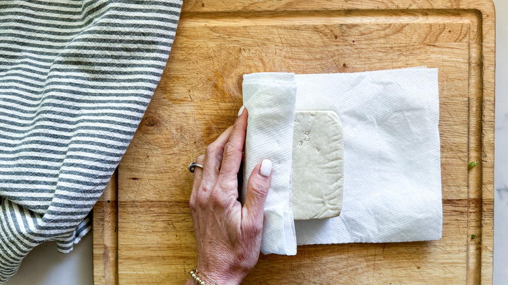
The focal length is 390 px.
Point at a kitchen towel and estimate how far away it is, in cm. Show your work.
Location: (368, 155)
Edge pixels: (337, 73), (394, 241)
Apparent size = √((394 - 337)² + (241 - 73)²) = 177 px
Actual size ≈ 18.4 cm
Depth = focal length × actual size / apparent size = 390 × 18.4 / 177 = 40.5 cm
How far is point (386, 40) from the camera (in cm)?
42.4
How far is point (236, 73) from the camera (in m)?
0.42
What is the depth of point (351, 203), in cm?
41.0
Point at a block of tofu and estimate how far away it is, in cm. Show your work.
Location: (316, 165)
Edge pixels: (316, 217), (318, 110)
Apparent size = √((318 - 316)² + (217 - 110)²) = 107 px
Actual size ≈ 10.5 cm
Depth = focal length × actual size / apparent size = 390 × 10.5 / 107 = 38.3 cm
